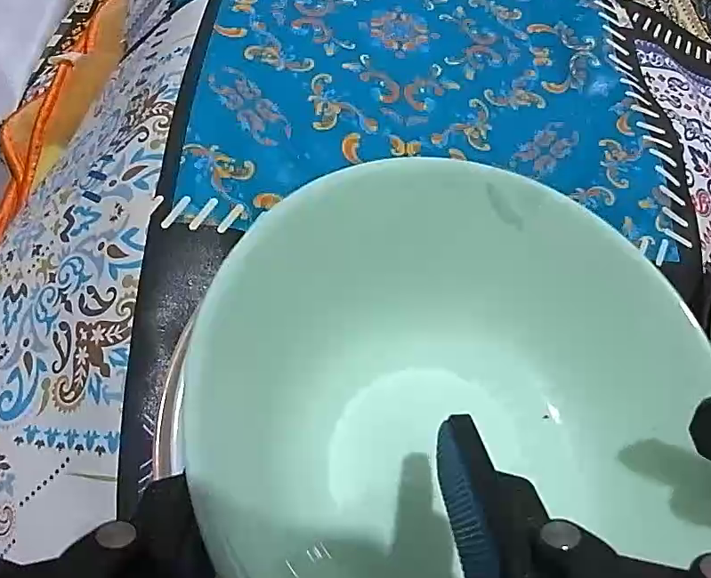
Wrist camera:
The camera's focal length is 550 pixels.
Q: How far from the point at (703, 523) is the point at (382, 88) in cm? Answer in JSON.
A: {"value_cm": 21.2}
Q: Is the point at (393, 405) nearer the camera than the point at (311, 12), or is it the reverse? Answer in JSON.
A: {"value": "point at (393, 405)"}
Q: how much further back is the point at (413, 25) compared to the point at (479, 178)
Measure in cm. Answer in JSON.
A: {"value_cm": 10.9}
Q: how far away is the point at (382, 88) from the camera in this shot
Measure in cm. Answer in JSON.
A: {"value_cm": 23.5}
